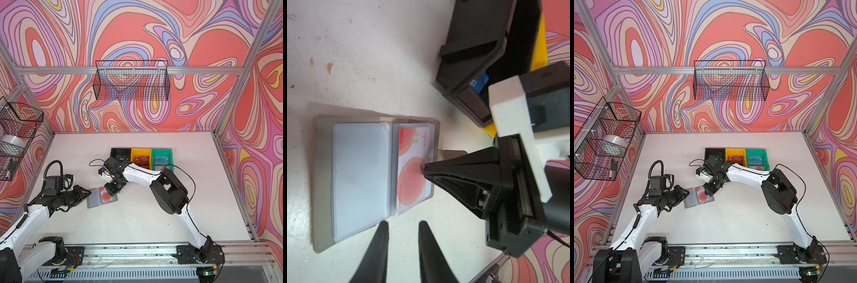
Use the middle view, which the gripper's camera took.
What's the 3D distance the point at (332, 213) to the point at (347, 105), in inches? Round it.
My estimate is 3 inches.

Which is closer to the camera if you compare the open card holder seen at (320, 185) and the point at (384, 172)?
The open card holder seen at (320, 185) is closest.

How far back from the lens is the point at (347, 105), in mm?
Depth: 128 millimeters.

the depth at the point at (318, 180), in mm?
Depth: 117 millimeters.

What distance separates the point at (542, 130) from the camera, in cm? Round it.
Roughly 12 centimeters from the viewpoint.

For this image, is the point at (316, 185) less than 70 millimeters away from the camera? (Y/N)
N.

